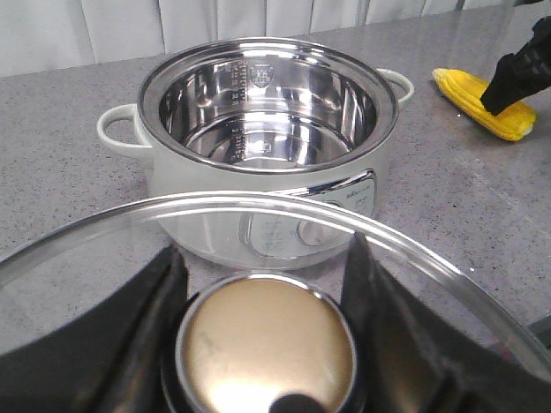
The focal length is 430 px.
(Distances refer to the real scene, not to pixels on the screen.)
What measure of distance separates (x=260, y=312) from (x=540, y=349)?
105 mm

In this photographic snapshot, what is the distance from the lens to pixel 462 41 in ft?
2.698

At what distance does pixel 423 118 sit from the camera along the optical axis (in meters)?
0.620

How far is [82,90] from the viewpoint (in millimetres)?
642

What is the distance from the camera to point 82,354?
0.070m

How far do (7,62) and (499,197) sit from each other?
0.711 m

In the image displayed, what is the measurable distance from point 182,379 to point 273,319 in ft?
0.075

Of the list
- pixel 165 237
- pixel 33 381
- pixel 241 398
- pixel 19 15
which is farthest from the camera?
pixel 19 15

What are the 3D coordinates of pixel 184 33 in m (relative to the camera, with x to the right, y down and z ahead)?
(-0.154, -0.294, 0.728)

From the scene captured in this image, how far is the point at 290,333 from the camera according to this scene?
96 millimetres

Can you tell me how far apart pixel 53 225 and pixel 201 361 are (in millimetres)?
417

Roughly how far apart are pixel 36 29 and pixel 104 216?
602mm

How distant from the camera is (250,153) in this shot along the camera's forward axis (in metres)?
0.511

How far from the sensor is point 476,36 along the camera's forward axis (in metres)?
0.842

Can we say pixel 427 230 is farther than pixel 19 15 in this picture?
No

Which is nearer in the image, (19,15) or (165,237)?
(165,237)

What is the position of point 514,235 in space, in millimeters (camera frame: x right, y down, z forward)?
(250, 30, 460)

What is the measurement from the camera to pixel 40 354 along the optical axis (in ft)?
0.226

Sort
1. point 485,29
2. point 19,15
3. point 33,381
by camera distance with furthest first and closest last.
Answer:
1. point 485,29
2. point 19,15
3. point 33,381

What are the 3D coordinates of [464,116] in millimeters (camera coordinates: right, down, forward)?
(275, -132, 628)

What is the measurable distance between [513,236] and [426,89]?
1.017 ft

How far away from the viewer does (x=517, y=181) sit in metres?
0.524
